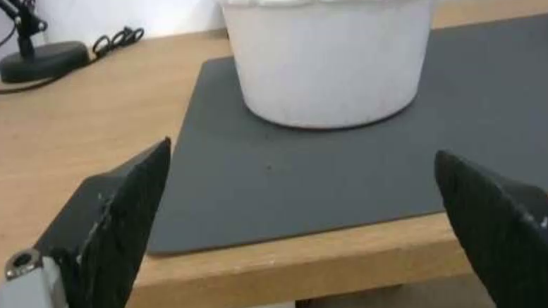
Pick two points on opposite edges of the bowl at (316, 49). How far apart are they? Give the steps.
True span ≈ 18.8 cm
Endpoints: (234, 58), (428, 39)
Span in the image = √((428 - 234)² + (58 - 39)²) = 195 px
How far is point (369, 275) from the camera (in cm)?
21.2
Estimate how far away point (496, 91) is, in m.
0.37
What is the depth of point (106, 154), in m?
0.35
